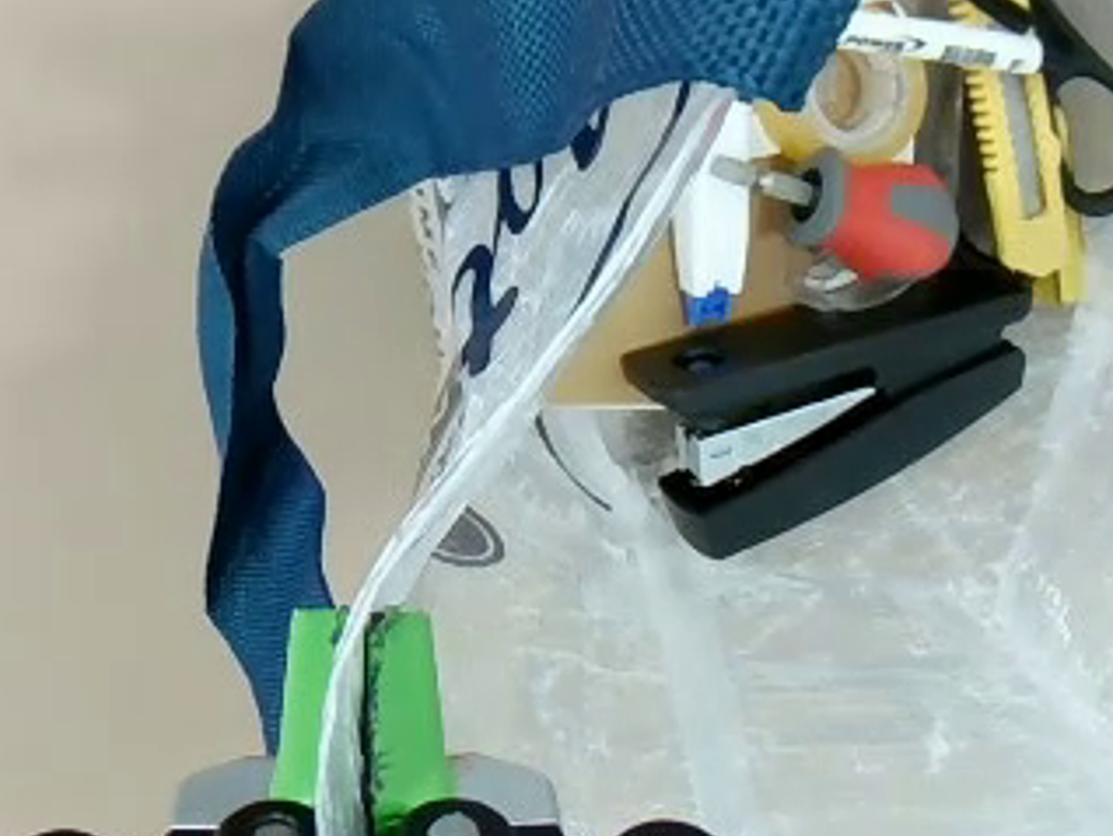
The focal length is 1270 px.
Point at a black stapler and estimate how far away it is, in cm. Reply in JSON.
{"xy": [796, 407], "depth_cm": 32.5}
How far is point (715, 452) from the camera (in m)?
0.324
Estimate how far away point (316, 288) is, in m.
0.367
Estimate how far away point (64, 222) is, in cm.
36.3
